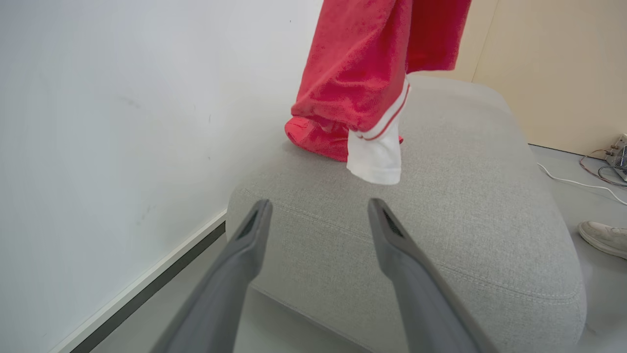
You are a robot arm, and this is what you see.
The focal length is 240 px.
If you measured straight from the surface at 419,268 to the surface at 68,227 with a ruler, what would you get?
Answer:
21.8 inches
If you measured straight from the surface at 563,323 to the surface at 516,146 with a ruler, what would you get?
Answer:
14.4 inches
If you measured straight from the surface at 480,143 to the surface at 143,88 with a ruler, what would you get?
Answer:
26.0 inches
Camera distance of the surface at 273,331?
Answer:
20.4 inches
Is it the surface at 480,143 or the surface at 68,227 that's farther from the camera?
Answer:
the surface at 480,143
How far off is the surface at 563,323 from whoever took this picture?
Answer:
10.3 inches
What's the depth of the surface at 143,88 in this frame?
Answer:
17.1 inches
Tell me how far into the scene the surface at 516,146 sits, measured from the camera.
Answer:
19.4 inches
